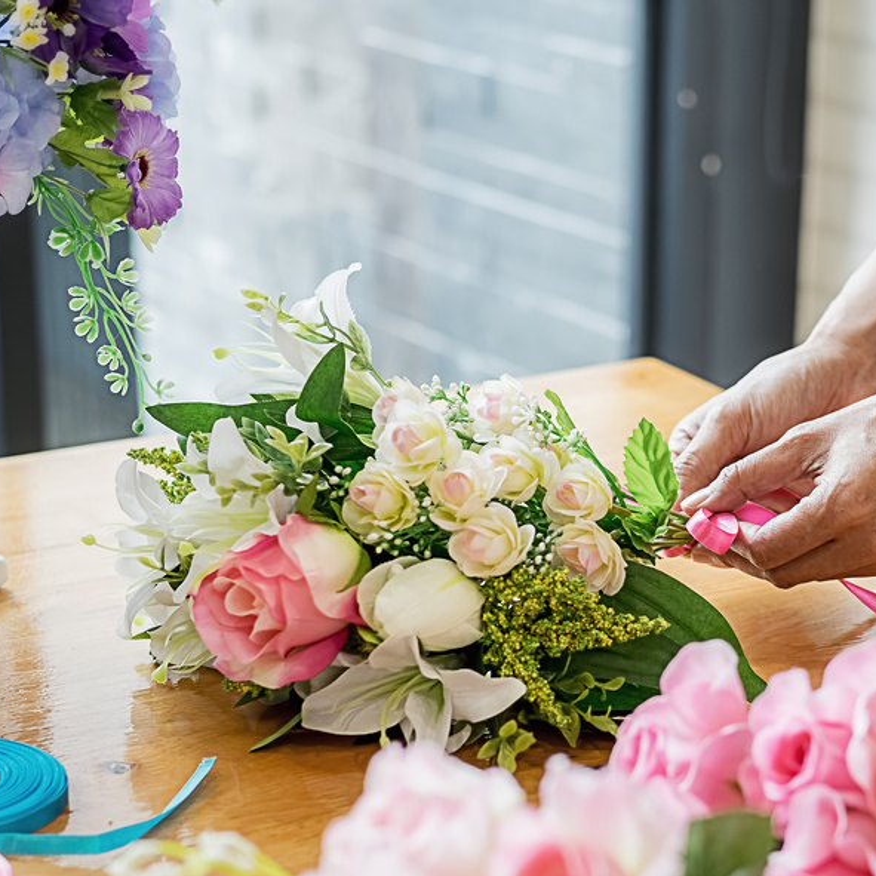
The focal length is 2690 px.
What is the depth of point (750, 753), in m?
1.13
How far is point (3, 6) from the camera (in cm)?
133.7
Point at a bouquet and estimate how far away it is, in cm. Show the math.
Location: (403, 549)
Edge pixels: (120, 473), (761, 681)
Apparent size = √((761 - 120)² + (681 - 473)²) = 674 px
Real size ≈ 33.2 cm
Distance = focal length · real size / apparent size = 2690 · 33.2 / 674 = 132.5 cm
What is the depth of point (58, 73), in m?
1.34
